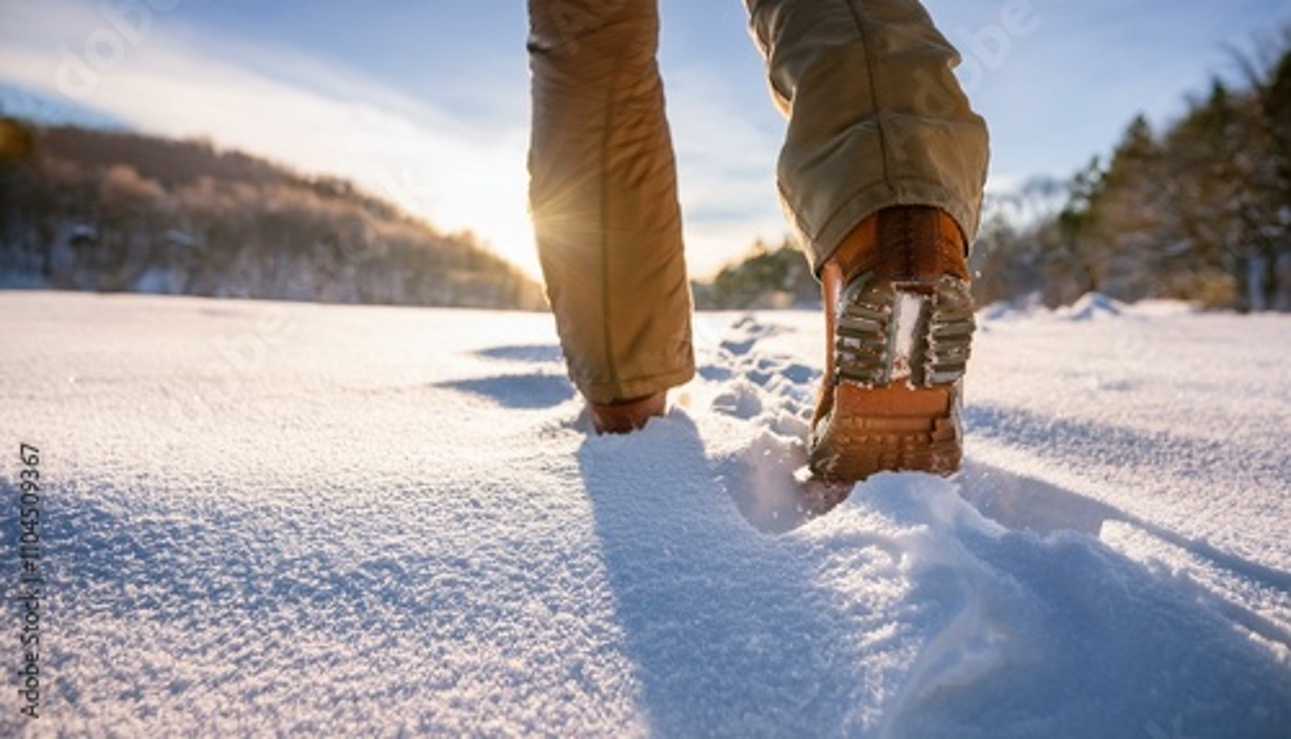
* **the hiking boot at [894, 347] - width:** 9.5 centimetres
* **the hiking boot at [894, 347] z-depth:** 53.9 centimetres
